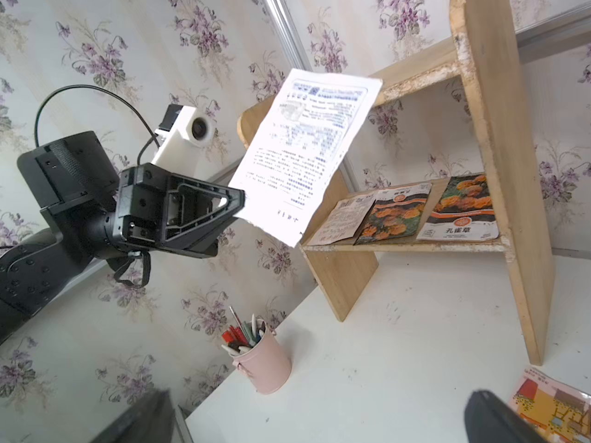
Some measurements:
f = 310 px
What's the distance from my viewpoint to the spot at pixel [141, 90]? ~0.701 m
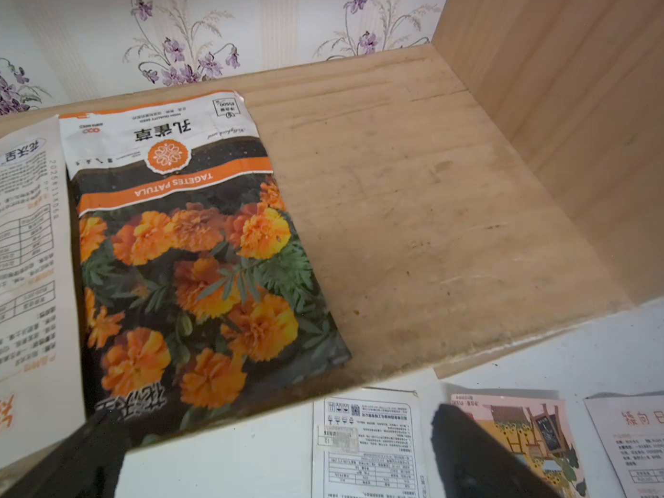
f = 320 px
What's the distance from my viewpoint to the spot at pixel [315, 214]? ~0.169 m
